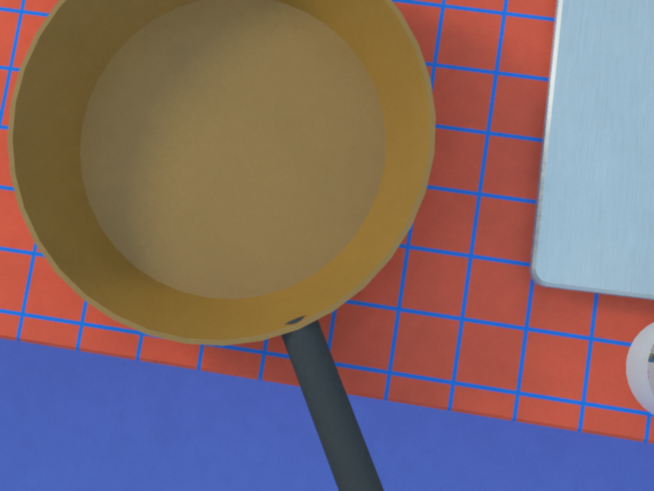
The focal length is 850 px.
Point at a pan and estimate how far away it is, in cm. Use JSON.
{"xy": [226, 171], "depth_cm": 51.1}
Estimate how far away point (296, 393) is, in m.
1.11
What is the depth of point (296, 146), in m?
0.51
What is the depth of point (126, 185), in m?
0.51
